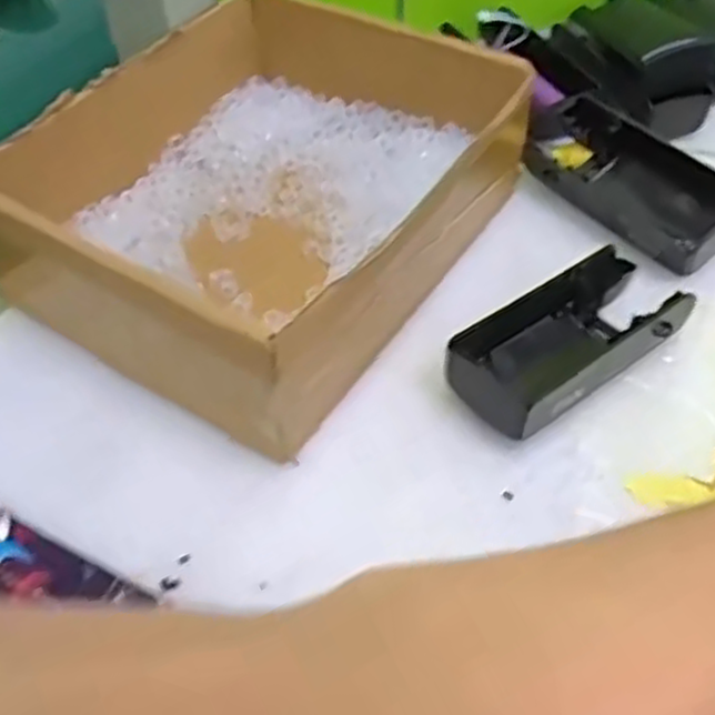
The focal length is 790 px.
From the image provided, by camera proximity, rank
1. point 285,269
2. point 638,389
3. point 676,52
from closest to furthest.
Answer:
point 638,389 → point 285,269 → point 676,52

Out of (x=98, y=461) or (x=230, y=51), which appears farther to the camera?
(x=230, y=51)

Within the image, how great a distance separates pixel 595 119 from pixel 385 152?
0.360ft

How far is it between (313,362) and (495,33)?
29.9 centimetres

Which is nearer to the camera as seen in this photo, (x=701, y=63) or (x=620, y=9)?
(x=701, y=63)

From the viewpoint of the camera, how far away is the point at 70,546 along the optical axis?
283 millimetres

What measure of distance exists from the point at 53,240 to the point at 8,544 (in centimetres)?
11.2

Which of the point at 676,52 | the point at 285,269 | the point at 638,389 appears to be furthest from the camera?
the point at 676,52

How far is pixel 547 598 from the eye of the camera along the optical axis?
131 mm

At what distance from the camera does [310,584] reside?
27.5cm

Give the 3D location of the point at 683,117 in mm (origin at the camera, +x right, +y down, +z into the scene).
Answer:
(178, -132, 433)

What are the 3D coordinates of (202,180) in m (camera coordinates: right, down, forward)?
(-0.081, -0.093, 0.408)

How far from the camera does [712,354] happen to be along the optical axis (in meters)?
0.34

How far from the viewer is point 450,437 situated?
0.31 m

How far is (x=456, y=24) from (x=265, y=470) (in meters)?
0.32

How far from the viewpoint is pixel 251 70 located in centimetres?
44.1

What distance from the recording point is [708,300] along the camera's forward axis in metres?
0.36

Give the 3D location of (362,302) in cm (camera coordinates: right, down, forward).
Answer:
(0.2, -2.1, 30.5)

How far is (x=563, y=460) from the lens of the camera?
1.009 feet

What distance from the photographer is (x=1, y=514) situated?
0.950 feet

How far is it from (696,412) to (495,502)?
96mm

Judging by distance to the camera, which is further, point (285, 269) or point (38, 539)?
point (285, 269)

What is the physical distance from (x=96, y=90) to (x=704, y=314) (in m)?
0.29
